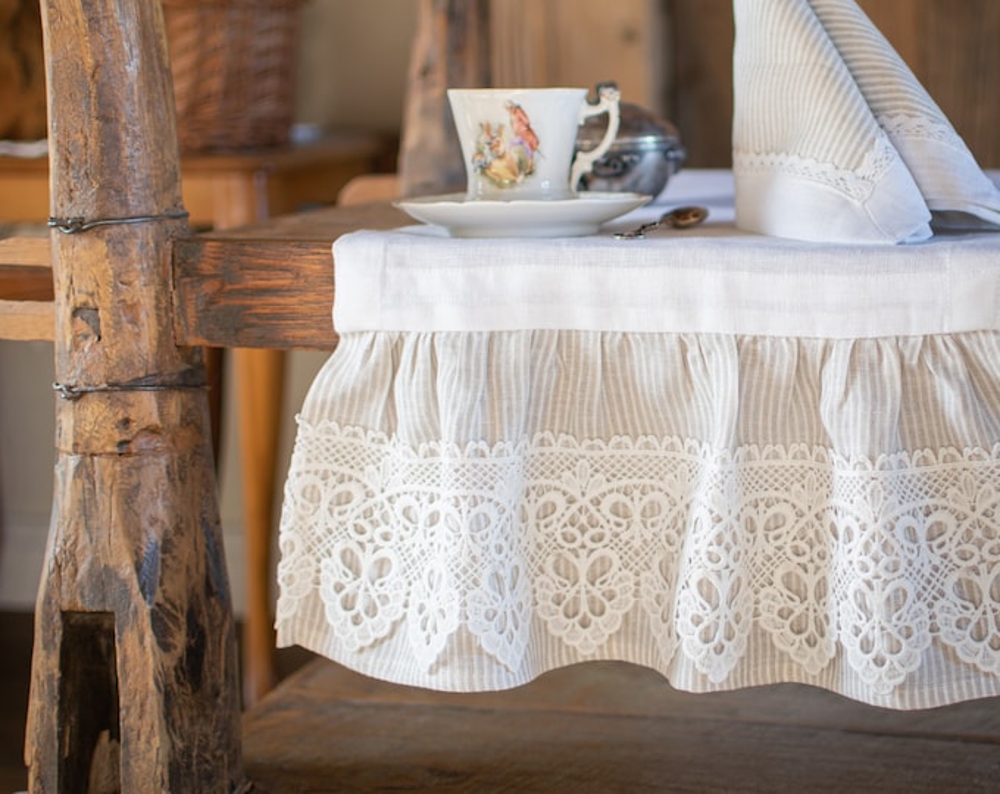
Query: What depth would a depth sensor at the camera report for the teacup handle at (609, 137) in feet?
Result: The image puts the teacup handle at (609, 137) at a depth of 4.4 feet.
Query: What depth would a depth sensor at the camera report for the silver spoon in feet?
Result: The image puts the silver spoon at a depth of 4.3 feet.
Query: What depth would a depth sensor at the camera report for the white saucer at (522, 213) in feet?
Result: The image puts the white saucer at (522, 213) at a depth of 4.0 feet.
